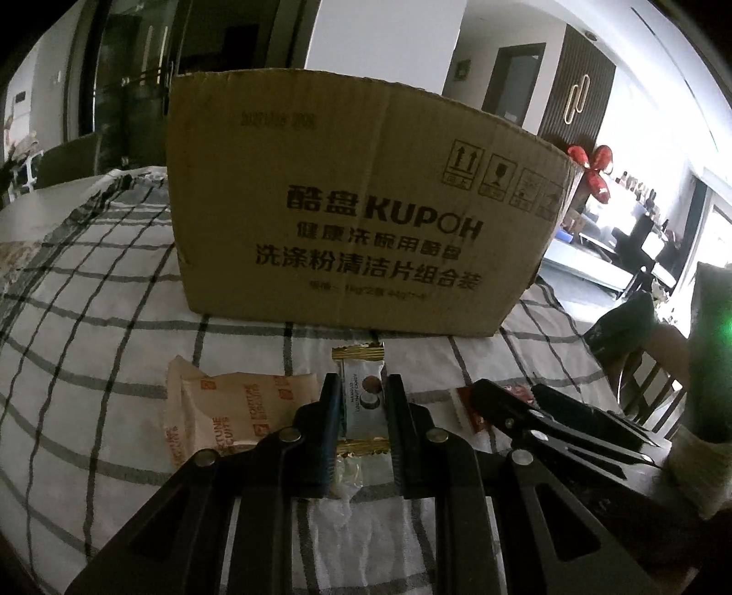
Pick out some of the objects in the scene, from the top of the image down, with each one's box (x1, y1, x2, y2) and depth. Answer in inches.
1. cardboard box: [167, 70, 581, 335]; 4.8 in
2. red balloon: [567, 146, 590, 168]; 60.4 in
3. brown paper packet: [163, 356, 319, 467]; 3.8 in
4. clear plastic wrapper: [330, 456, 364, 501]; 4.3 in

